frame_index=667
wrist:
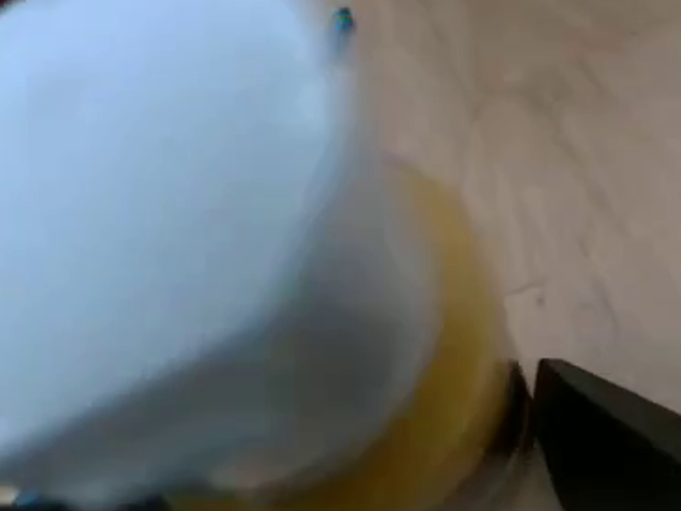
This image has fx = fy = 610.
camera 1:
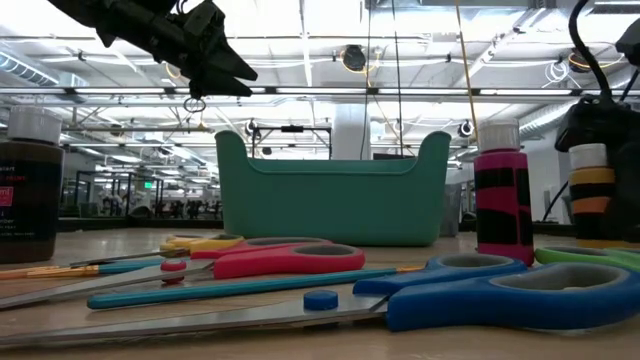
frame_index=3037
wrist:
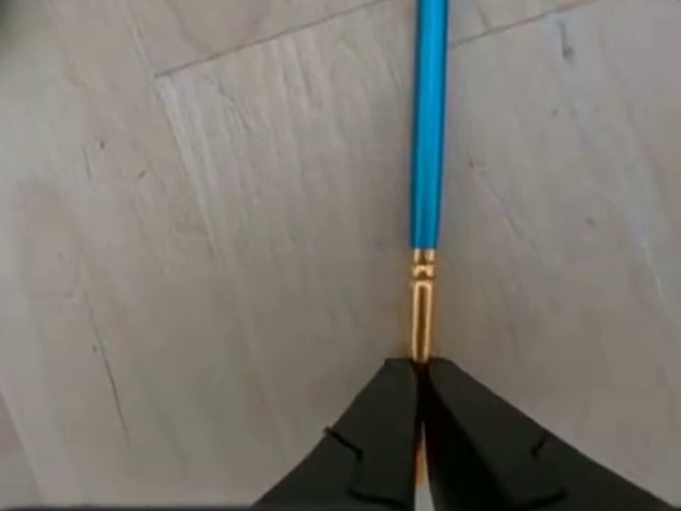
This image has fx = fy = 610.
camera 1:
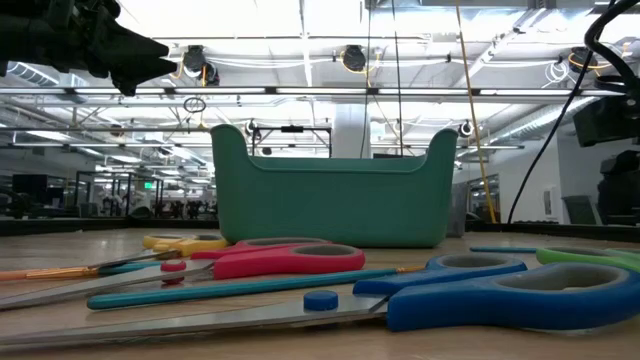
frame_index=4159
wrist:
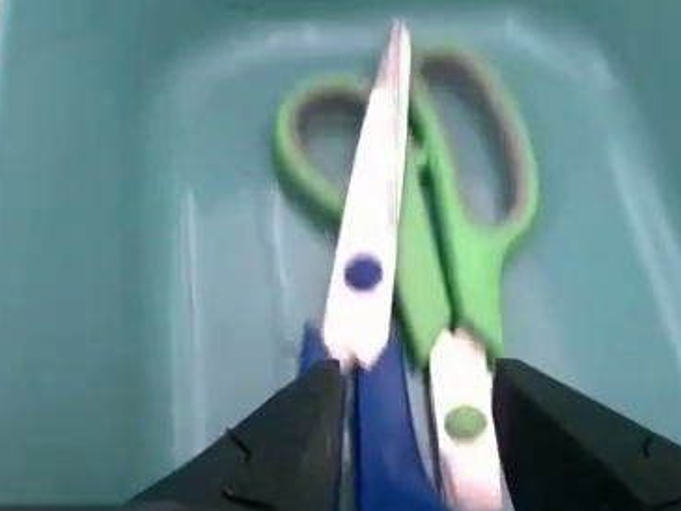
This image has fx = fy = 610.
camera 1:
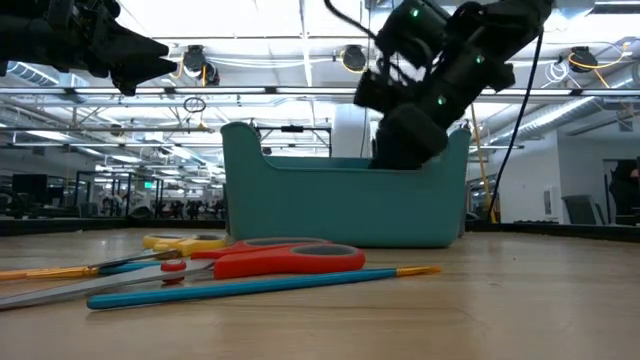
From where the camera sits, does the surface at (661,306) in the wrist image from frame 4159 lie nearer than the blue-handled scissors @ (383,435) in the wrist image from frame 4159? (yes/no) No.
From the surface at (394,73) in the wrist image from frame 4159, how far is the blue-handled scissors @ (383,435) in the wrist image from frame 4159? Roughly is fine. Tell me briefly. They're about 11 cm apart.
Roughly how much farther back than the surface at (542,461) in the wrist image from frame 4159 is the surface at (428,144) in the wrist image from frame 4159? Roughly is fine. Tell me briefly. Looks like 10 cm.
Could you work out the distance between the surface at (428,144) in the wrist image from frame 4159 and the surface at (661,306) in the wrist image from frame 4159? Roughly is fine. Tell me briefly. My estimate is 8 cm.
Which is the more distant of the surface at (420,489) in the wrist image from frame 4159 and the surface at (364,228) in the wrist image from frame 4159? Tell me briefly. The farther one is the surface at (364,228) in the wrist image from frame 4159.
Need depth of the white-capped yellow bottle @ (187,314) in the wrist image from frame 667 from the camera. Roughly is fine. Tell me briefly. 4 cm or so.
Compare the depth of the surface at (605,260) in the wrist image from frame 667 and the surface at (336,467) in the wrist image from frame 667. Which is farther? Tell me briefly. That would be the surface at (605,260) in the wrist image from frame 667.
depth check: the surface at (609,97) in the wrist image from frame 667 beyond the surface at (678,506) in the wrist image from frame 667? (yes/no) Yes.
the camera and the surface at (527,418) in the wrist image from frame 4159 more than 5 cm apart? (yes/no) Yes.
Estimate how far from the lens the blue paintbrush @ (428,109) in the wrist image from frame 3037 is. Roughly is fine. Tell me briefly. I'd say 9 cm.
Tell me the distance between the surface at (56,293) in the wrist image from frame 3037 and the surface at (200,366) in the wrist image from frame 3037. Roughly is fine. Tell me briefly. Around 3 cm, point to point.
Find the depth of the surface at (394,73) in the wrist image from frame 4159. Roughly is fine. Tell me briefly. It's roughly 18 cm from the lens.
